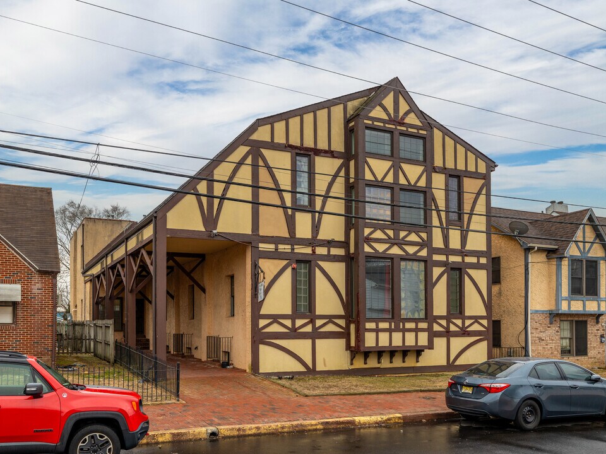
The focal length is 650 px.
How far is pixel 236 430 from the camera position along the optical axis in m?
12.8

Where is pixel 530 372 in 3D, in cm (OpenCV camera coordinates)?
(490, 313, 1407)

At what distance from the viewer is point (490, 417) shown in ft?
50.0

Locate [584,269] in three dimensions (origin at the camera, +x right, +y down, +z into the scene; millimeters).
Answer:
(11646, 1764, 27049)

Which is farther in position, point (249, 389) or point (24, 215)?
point (24, 215)

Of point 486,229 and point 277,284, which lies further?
point 486,229

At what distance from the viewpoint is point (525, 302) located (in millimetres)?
25794

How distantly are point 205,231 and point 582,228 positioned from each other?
16.1 metres

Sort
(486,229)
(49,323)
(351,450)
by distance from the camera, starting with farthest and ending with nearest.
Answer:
(486,229), (49,323), (351,450)

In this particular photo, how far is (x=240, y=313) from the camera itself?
21071 mm

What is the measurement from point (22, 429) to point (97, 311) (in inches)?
962

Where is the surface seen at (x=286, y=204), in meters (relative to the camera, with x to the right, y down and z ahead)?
(-0.53, -0.72, 20.88)

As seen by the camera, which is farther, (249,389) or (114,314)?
(114,314)

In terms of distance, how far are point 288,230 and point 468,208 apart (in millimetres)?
7465

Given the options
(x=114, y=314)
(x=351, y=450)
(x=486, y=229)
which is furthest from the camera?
(x=114, y=314)

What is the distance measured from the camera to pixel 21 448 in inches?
346

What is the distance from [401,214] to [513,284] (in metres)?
6.97

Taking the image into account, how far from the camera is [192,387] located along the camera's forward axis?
17387 mm

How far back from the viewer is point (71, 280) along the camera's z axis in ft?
155

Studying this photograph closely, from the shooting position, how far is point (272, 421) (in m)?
13.6

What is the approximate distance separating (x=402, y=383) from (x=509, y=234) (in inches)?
253

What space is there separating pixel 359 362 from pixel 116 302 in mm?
15610

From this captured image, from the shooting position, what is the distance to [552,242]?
26913 mm
